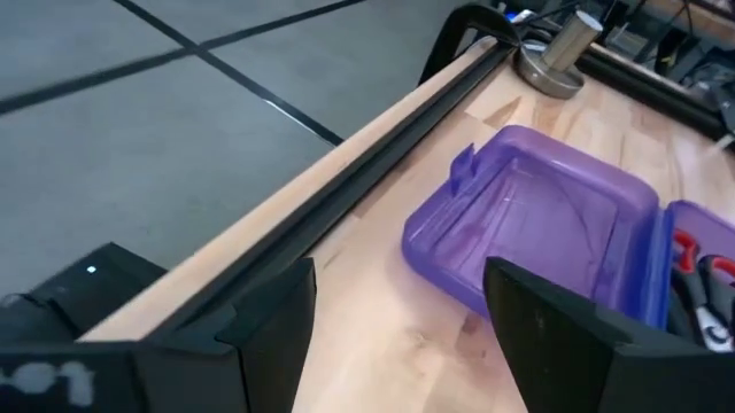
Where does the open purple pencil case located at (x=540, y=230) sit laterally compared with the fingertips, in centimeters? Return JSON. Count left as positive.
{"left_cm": -12.1}

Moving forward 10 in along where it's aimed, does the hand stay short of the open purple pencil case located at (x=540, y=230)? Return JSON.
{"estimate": false}

